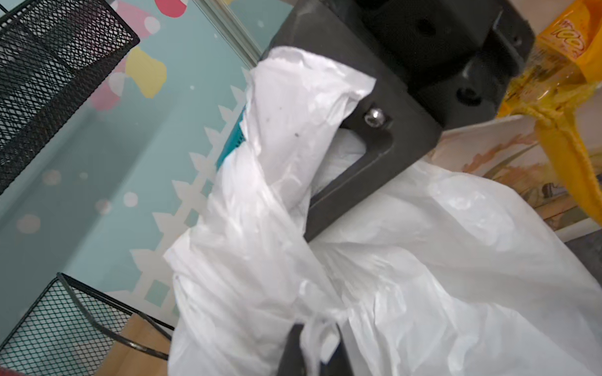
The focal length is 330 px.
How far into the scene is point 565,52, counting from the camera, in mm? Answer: It's about 242 millimeters away.
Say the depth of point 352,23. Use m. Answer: Around 0.100 meters.
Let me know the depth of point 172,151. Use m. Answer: 0.578 meters, roughly.
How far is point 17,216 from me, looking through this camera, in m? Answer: The camera is 0.418 meters from point 17,216.
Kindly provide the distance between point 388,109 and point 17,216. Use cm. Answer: It's about 48.5 centimeters.
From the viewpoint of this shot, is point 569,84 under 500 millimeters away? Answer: yes
